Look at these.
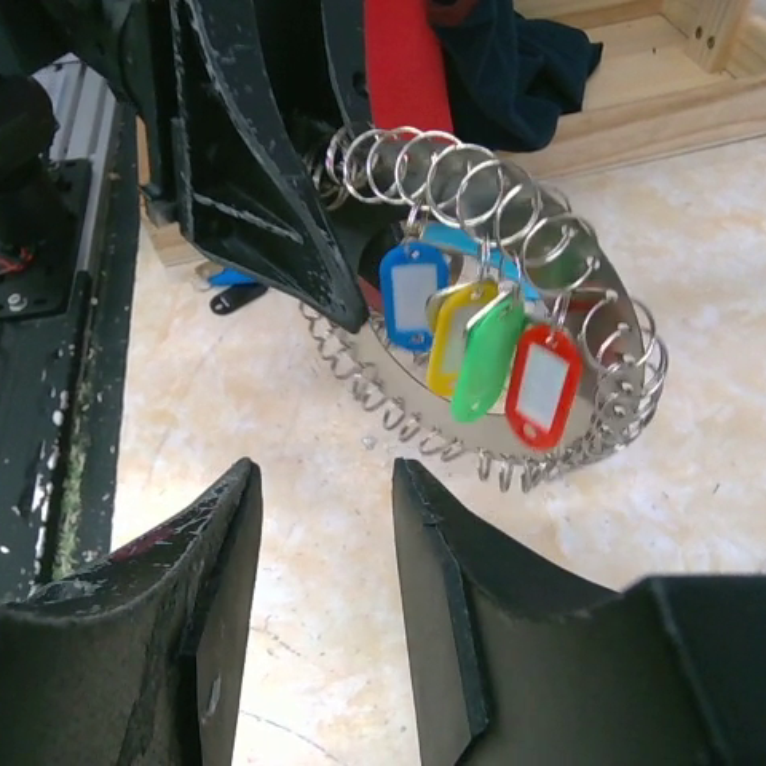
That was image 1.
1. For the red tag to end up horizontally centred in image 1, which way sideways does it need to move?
Left
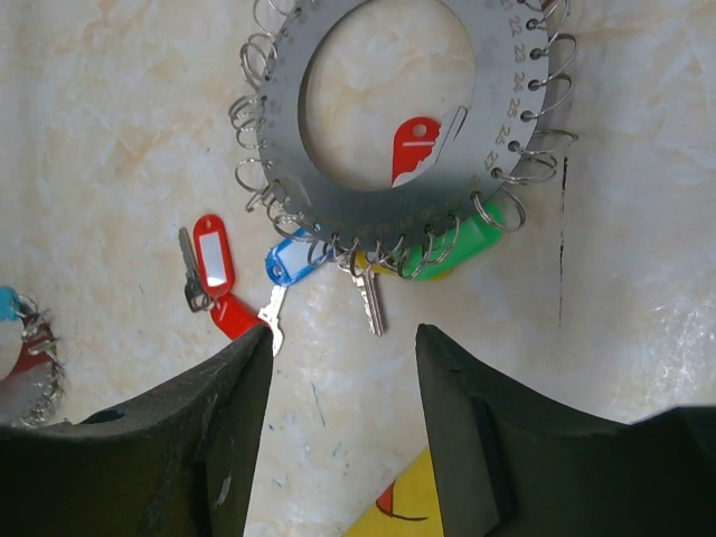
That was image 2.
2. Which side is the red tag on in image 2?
Left
